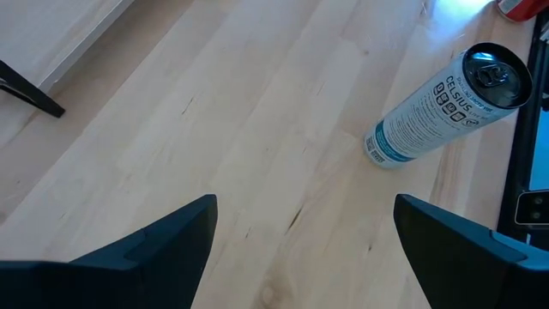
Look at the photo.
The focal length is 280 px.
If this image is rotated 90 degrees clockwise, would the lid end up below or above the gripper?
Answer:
Below
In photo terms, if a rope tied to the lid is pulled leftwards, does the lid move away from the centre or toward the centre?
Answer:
Toward the centre
